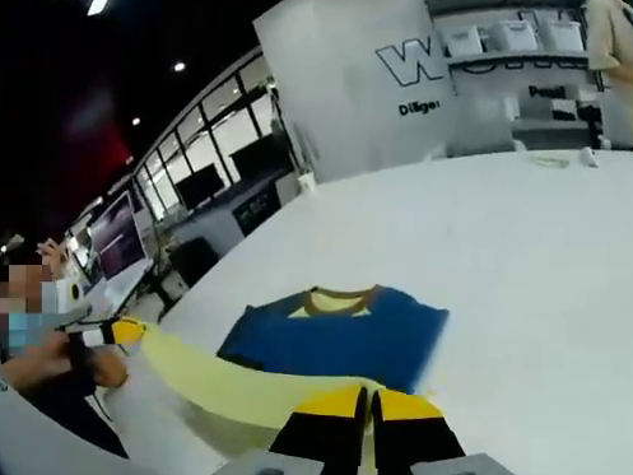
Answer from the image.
Looking at this photo, what's the depth of pixel (x=380, y=117)?
=> 251.4 centimetres.
what depth is pixel (x=344, y=82) at
=> 246.5 centimetres.
What's the distance from my viewpoint to pixel (x=443, y=304)?
=> 32.1 centimetres.
Looking at this photo, what's the depth of pixel (x=521, y=450)?
=> 12.1 centimetres.
Pixel (x=217, y=306) is less than 80 centimetres from camera, true? Yes or no?
=> Yes.
quick q: pixel (x=166, y=175) farther from cam than pixel (x=259, y=306)? Yes or no?
=> Yes.
How far is pixel (x=259, y=306) from pixel (x=166, y=175)?
=> 586.8 centimetres.
Let me check the distance from pixel (x=521, y=450) to pixel (x=217, y=306).
=> 62.7 centimetres.
